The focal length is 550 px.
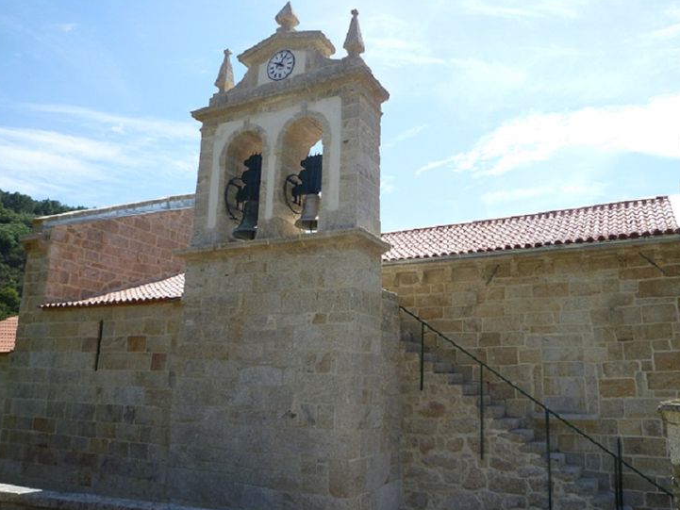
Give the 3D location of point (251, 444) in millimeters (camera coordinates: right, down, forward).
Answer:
(-1103, 2362, 6893)

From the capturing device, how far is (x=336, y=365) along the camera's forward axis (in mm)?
6558

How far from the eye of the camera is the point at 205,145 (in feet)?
27.7

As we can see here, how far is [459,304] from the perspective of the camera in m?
9.18

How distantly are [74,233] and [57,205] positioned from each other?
43.6 m

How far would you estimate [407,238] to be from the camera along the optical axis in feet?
36.6

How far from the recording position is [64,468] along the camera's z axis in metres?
9.09

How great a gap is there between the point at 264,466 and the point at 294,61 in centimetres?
547

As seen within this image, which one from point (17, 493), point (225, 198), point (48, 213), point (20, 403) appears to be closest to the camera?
point (17, 493)

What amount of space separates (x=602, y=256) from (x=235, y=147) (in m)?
5.79

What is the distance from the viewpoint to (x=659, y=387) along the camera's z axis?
763cm

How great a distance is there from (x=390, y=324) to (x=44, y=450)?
20.7 feet

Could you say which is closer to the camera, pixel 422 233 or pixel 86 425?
pixel 86 425

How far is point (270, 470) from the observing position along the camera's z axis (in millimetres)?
6686

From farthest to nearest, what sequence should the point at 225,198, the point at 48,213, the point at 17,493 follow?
the point at 48,213 → the point at 225,198 → the point at 17,493

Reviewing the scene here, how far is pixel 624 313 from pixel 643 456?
6.57ft

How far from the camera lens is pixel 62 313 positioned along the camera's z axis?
32.9ft

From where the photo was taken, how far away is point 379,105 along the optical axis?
308 inches

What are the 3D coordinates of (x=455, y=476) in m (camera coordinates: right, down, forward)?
(1.57, 3.03, 7.49)

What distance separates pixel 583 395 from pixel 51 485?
860cm

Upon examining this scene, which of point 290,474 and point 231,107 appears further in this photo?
point 231,107

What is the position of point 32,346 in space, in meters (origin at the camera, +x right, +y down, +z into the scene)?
(-5.60, 1.67, 10.19)
